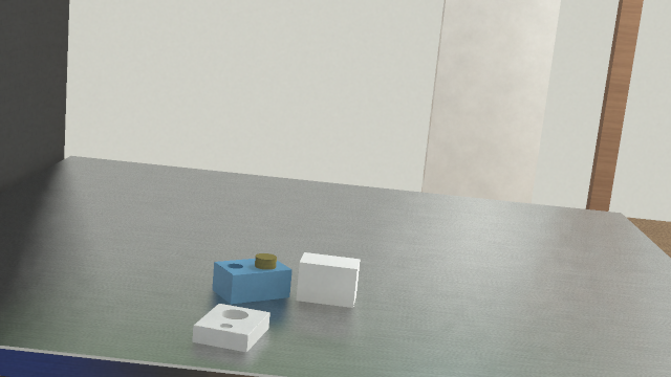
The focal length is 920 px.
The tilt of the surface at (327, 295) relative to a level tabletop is 90°.
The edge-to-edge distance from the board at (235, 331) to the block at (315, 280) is 93 mm.
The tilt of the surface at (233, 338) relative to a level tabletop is 89°.
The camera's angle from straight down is 78°.
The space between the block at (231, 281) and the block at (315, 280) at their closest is 8 mm.
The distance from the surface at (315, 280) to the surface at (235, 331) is 163 mm.
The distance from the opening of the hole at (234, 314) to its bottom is 8 mm.
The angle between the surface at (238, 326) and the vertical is 90°.
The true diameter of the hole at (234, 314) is 27 mm.
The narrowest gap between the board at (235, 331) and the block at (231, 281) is 48 mm.
